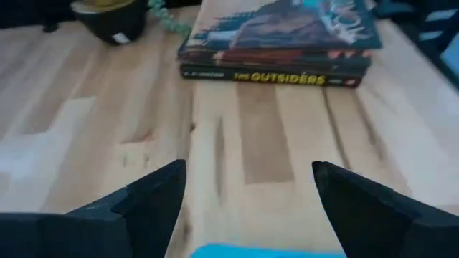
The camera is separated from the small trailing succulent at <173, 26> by 388 millimeters.
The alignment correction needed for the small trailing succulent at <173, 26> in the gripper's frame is 110 millimeters to the left and 89 millimeters up.
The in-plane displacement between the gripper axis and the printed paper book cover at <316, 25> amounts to 91 millimeters to the right and 81 millimeters up.
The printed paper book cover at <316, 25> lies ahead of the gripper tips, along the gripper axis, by 208 millimeters.
